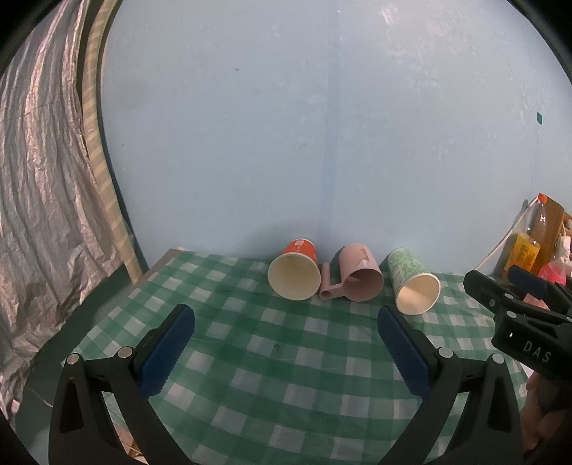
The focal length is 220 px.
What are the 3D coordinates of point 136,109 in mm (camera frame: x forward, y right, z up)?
(347, -336, 299)

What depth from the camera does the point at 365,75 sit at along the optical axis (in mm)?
277

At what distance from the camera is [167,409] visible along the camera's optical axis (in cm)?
18.0

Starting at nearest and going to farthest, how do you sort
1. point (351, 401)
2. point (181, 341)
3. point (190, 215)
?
point (181, 341), point (351, 401), point (190, 215)

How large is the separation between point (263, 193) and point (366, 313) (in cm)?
28.8

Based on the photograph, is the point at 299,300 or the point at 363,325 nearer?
the point at 363,325

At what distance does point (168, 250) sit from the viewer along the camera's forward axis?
517 mm

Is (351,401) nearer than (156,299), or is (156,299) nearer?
(351,401)

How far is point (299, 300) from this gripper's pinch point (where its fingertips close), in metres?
0.250

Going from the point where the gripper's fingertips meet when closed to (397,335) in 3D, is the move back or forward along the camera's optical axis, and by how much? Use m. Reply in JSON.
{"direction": "back", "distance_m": 0.047}

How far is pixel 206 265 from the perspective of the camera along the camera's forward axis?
1.458 feet

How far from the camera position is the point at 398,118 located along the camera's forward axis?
0.304 metres

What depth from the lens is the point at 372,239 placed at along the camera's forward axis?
16.65 inches

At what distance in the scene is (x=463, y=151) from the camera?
0.984 ft

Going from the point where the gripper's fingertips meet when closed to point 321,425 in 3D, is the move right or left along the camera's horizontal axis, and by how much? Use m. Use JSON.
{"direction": "right", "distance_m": 0.043}

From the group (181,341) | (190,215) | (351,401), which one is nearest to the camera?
(181,341)

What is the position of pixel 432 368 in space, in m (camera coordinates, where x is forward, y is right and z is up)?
(0.056, 0.053, -0.046)

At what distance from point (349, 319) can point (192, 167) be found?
411mm

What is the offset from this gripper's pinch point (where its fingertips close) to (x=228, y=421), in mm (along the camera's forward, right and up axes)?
(52, -63, -171)

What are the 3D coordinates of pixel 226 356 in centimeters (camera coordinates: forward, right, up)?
(26.5, -8.0, -15.8)

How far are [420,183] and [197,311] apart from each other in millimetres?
466

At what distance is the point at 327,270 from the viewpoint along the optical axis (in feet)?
1.377

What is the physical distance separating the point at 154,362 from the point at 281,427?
206 millimetres

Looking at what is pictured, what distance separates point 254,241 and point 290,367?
0.906ft

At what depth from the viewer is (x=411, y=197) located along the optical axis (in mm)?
369

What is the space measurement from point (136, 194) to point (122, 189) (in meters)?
0.054

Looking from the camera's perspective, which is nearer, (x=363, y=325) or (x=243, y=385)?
(x=243, y=385)
